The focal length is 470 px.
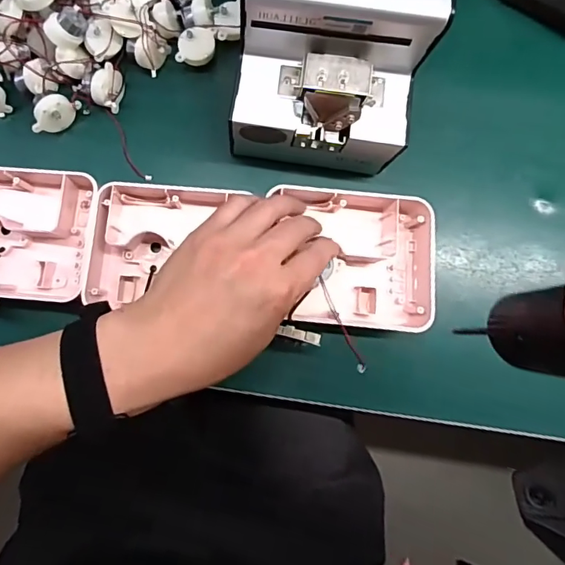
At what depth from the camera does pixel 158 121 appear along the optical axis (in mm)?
392

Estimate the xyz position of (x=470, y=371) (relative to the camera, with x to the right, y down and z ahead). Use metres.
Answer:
(0.128, 0.055, 0.365)

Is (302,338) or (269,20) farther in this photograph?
(302,338)

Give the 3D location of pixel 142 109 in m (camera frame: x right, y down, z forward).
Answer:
(-0.126, -0.156, 0.384)

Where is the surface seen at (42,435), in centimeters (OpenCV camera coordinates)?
(-12.8, 7.7, 25.5)

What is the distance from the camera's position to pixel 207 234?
0.284 metres

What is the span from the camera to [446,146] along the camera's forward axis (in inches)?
15.55

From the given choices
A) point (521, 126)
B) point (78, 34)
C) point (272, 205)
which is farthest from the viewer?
point (521, 126)

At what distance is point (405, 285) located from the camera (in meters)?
0.394

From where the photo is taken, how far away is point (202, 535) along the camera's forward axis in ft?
1.407

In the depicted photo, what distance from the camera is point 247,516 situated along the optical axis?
0.439 m

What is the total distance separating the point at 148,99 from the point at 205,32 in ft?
0.254

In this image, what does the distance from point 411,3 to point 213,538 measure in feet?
1.396

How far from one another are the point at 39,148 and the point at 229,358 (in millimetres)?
260

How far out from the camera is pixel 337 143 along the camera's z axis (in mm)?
330

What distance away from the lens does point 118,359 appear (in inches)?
10.35

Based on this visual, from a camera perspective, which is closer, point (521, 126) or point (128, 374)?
point (128, 374)

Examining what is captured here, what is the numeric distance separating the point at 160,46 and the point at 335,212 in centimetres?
20.5

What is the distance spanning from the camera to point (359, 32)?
0.275 meters

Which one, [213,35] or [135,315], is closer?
[135,315]

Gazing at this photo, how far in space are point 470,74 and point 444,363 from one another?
24.5cm

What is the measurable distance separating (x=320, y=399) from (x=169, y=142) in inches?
9.74

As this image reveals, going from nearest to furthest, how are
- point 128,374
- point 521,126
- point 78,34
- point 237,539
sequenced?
point 128,374 < point 78,34 < point 521,126 < point 237,539
